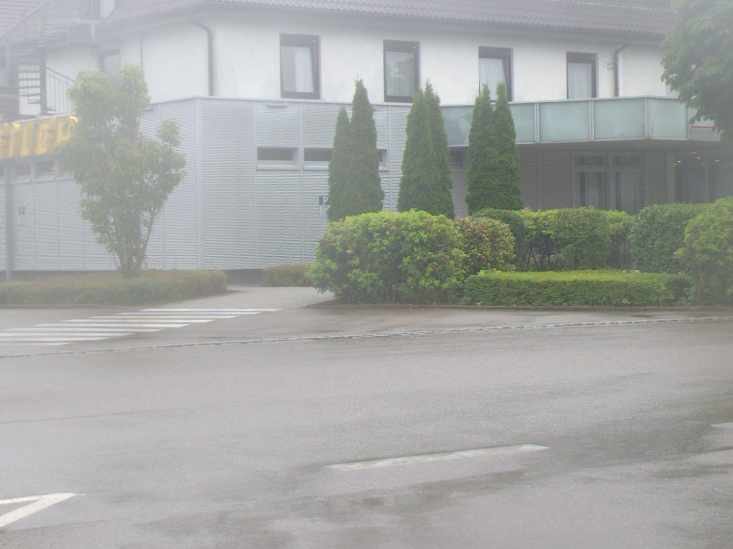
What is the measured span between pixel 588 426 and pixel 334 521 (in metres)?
3.95

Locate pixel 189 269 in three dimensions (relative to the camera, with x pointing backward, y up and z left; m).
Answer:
(-33.38, 0.10, 3.21)

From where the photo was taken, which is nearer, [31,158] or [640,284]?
[640,284]

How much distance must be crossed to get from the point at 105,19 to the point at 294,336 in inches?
989

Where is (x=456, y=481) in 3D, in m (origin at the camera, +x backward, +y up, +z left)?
(-10.35, -1.15, -0.51)

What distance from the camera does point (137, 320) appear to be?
27.5 m

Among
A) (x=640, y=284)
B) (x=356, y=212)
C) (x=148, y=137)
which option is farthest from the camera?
(x=356, y=212)

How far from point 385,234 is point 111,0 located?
69.5 feet

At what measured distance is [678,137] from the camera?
3982cm

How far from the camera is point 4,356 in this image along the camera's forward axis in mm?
21641

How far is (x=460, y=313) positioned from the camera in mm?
27532

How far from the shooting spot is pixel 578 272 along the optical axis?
29524mm

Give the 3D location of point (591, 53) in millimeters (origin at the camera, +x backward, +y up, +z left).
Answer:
(-51017, 6074, -6237)

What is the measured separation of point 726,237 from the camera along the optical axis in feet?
90.0

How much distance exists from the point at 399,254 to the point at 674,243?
4.55 meters

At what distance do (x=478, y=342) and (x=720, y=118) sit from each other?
14.4 meters

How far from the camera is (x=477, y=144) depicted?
41.2 metres

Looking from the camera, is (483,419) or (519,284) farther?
(519,284)

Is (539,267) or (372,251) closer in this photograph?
(372,251)

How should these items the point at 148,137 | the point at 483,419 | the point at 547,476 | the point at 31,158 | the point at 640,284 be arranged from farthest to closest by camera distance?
the point at 31,158, the point at 148,137, the point at 640,284, the point at 483,419, the point at 547,476

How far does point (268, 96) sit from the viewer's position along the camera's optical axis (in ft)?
146

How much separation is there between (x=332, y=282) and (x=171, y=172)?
4717 mm

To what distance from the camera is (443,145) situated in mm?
37812
